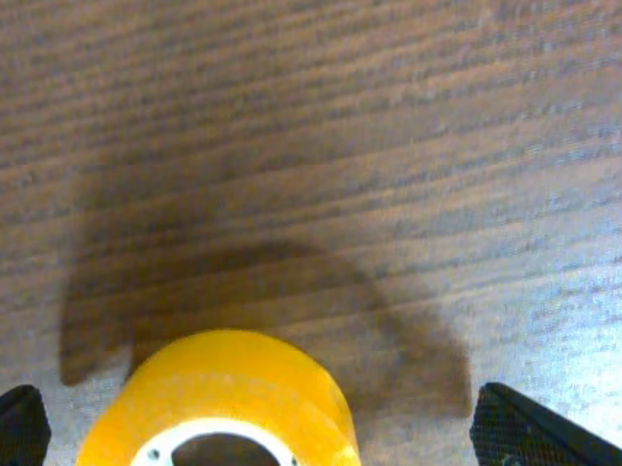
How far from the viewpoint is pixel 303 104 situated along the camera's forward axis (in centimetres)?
9.3

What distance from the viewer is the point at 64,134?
0.092m

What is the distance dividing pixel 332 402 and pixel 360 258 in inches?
1.16

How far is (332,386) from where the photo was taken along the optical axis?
0.331 ft

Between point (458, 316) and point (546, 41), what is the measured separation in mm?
56

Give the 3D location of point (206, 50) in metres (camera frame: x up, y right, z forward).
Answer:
(0.035, -0.020, 0.090)

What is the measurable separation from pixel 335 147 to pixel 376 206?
0.047 ft

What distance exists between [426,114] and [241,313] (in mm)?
55

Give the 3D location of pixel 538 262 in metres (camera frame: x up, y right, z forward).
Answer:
(-0.006, 0.046, 0.101)

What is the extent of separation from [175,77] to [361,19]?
37 millimetres

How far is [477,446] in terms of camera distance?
0.099 m

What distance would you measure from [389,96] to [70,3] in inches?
2.53

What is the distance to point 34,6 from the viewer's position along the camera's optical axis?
0.087 meters

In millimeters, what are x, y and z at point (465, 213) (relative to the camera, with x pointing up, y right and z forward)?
(4, 31, 98)

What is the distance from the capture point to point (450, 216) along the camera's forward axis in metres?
0.098

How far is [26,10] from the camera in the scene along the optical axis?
0.286 ft

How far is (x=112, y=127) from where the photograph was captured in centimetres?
9.2

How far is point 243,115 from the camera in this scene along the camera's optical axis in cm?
9.3
